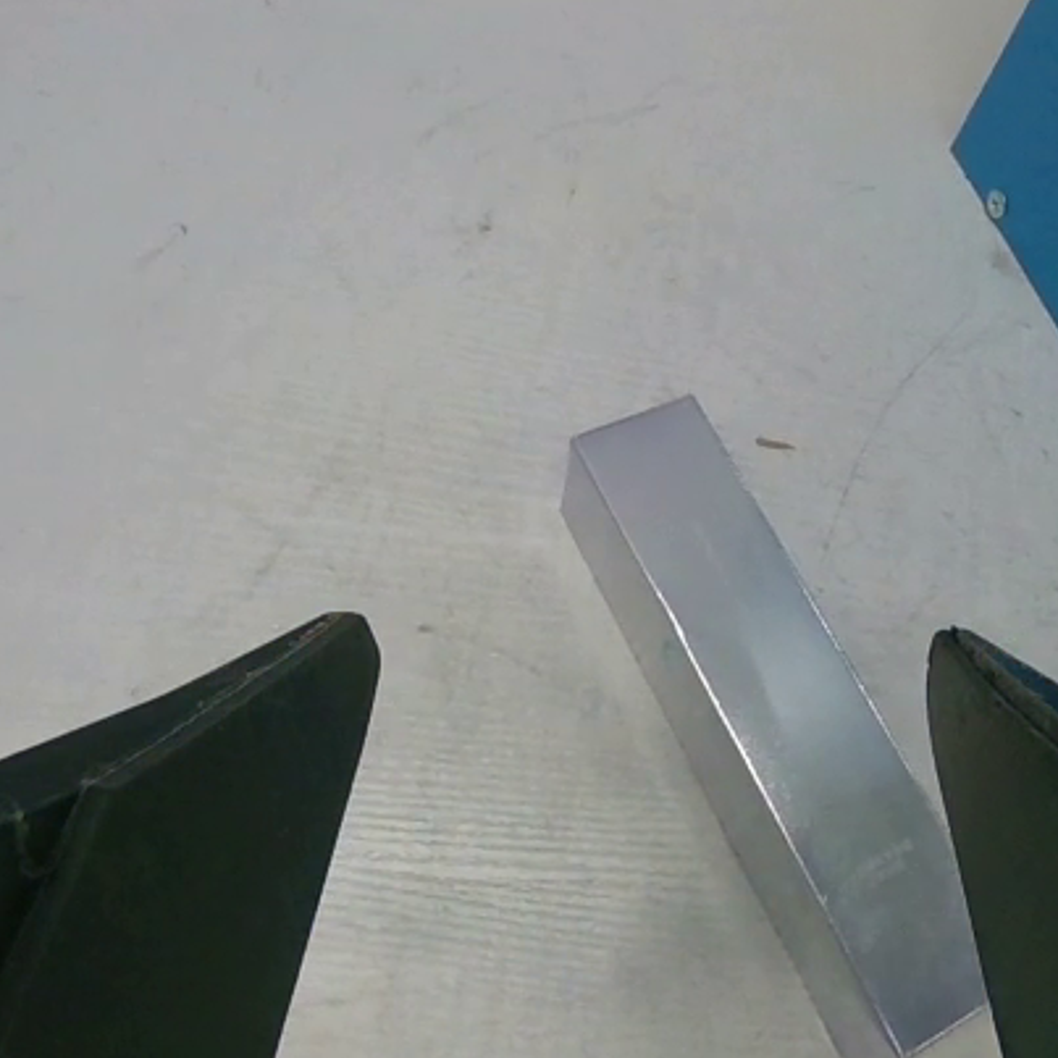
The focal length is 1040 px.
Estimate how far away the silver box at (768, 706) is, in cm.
24.8
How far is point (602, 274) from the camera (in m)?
0.35
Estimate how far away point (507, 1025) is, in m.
0.25
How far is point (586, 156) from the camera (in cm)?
37.2
